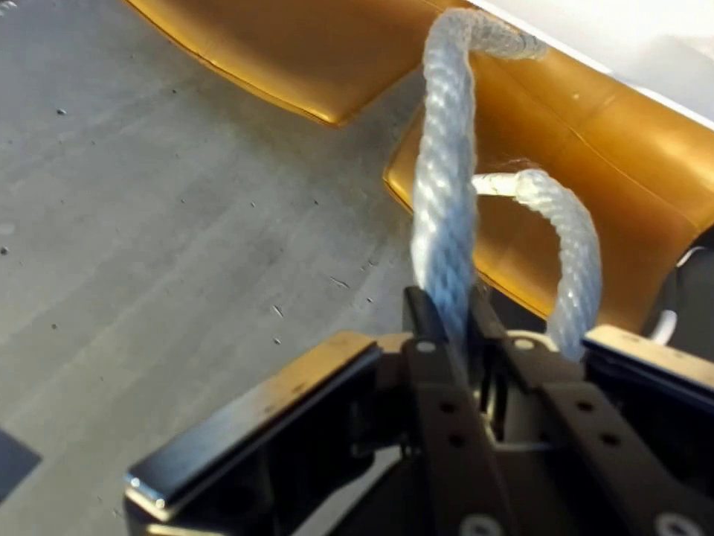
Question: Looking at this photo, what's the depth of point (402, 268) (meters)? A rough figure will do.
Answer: 0.71 m from the camera.

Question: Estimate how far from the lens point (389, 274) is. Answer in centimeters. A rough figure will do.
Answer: It's 69 cm away.

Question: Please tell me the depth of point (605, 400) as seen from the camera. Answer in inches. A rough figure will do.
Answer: Depth: 4 in.

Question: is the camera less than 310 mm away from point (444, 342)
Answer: yes

